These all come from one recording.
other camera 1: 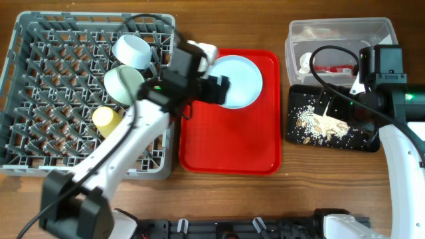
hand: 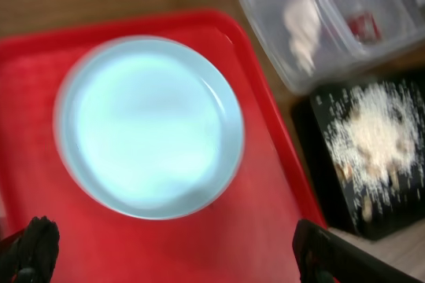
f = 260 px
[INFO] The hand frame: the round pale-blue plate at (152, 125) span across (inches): 7.7
